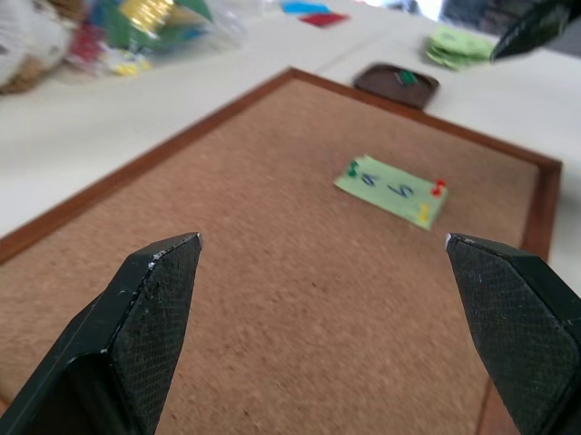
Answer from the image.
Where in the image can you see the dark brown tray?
(372, 86)

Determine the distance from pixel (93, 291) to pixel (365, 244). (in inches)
Roughly 6.8in

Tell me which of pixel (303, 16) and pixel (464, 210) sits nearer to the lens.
Pixel (464, 210)

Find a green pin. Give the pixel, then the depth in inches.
(408, 78), 15.9in

